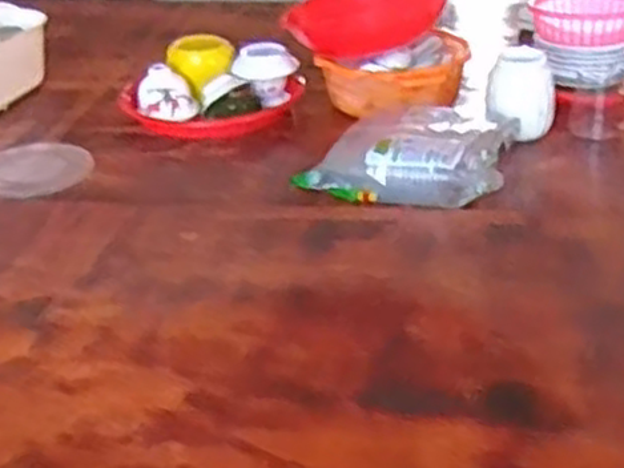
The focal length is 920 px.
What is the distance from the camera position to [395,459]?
0.666 metres

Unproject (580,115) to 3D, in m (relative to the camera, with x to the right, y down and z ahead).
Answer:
(0.354, -0.157, 1.190)

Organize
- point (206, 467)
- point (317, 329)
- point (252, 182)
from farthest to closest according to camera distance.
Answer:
point (252, 182)
point (317, 329)
point (206, 467)

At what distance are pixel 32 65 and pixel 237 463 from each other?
948 mm

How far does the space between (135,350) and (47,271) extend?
0.188 meters

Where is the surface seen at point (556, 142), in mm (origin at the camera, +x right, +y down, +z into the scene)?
(313, -117, 1157)

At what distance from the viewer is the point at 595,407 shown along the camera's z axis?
69.6 cm

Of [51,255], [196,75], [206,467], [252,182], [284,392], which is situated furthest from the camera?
[196,75]

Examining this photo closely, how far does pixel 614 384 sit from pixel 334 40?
0.737 metres

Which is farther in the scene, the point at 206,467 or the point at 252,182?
the point at 252,182

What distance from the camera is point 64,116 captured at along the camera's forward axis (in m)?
1.388

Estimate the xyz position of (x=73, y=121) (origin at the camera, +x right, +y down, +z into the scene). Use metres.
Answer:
(-0.337, -0.159, 1.368)

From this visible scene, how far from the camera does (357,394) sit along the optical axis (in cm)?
73.9

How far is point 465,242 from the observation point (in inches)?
36.70

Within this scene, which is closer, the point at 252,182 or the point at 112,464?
the point at 112,464

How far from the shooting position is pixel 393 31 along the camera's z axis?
1279 millimetres

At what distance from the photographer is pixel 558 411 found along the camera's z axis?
0.697 m

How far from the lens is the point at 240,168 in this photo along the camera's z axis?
3.802 feet

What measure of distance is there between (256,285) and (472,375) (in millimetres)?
256

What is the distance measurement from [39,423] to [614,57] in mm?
945

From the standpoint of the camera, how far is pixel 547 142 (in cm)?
115.8

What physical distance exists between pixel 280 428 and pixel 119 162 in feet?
1.957

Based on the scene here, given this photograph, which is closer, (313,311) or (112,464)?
(112,464)
